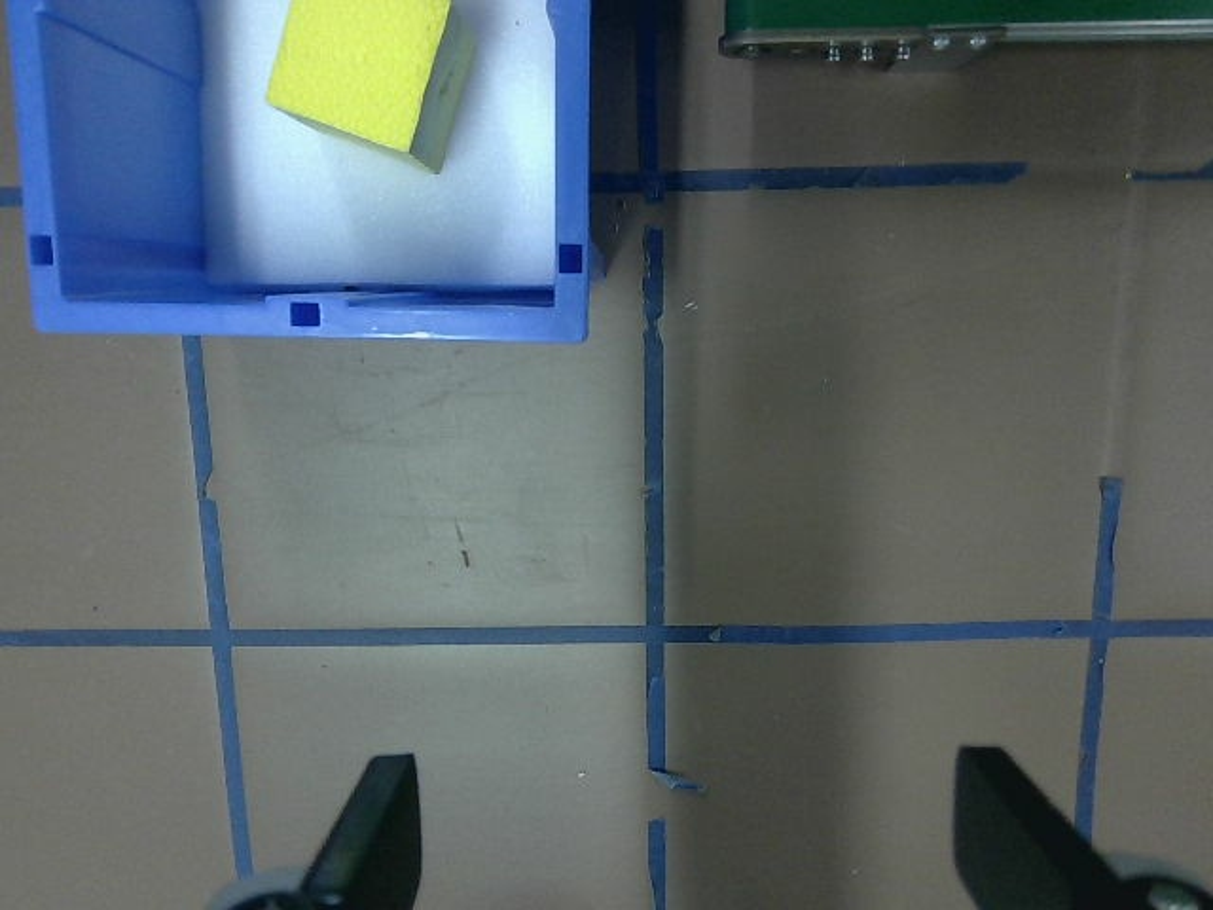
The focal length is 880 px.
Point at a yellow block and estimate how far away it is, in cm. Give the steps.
Position in the image: (372, 71)
Edge pixels: (283, 40), (462, 91)
Size in the image = √((462 − 283)² + (91 − 40)²) = 186 px
Physical size ≈ 7.7 cm
Depth = focal length × physical size ÷ size in the image = 880 × 7.7 ÷ 186 = 36.4 cm
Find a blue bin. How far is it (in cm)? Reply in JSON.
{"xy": [107, 71], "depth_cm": 34.1}
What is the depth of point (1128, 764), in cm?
49.3
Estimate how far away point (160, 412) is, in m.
0.472
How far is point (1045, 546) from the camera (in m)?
0.471
